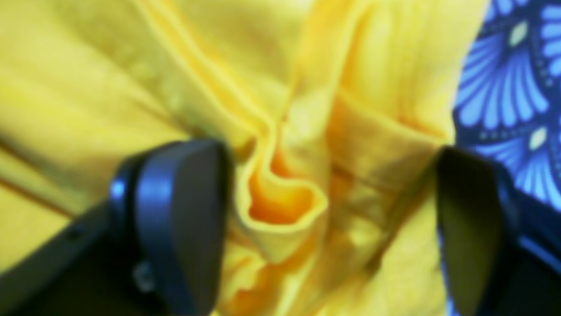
(1) Measure the point at (467, 258) to the point at (110, 74), straight line.
(1) 92 mm
(2) 350 mm
(3) 180 mm
Solution: 1
(2) Estimate how far from the lens the point at (431, 257) is.
(1) 97 mm
(2) 54 mm
Solution: 1
(3) What depth would a depth sensor at the camera report for the point at (311, 218)?
(1) 45 mm
(2) 67 mm
(3) 31 mm
(4) 98 mm
Solution: 4
